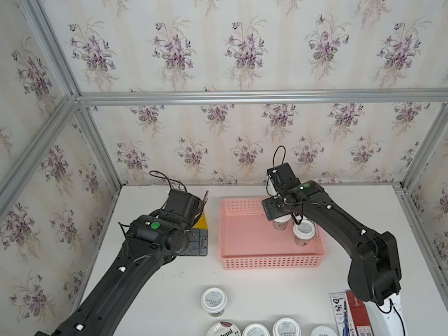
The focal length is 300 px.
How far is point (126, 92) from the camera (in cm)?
96.2
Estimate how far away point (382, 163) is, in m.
1.209
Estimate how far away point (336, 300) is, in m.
0.906
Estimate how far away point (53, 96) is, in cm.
87.8
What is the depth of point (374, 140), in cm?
113.7
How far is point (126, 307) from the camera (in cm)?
47.2
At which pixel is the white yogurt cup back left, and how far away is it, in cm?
(214, 301), 84.8 cm
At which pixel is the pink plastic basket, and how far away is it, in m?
(245, 243), 1.046 m
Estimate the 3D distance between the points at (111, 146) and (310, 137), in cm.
73.6
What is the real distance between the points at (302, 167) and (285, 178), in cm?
46.2
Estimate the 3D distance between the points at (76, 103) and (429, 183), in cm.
125.0
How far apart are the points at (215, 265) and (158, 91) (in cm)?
58.6
